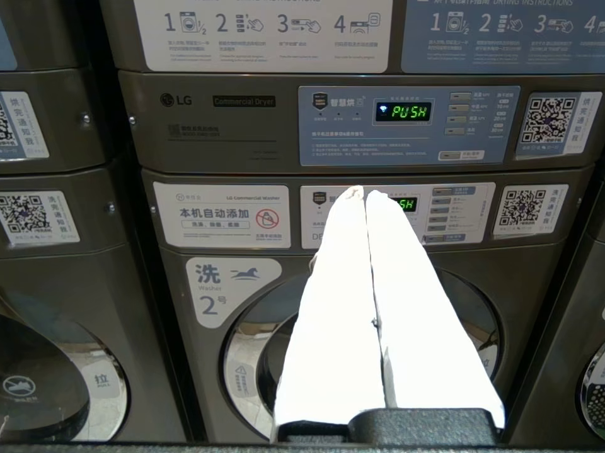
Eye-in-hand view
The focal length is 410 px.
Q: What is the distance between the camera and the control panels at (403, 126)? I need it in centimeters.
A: 52.9
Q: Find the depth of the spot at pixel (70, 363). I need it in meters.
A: 0.780
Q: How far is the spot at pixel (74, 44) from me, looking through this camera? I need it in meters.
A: 0.526
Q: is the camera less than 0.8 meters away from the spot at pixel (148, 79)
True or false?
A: True.
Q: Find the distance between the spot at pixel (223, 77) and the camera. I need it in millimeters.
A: 502
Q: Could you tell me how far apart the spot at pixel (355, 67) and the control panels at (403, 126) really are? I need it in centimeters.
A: 9.7
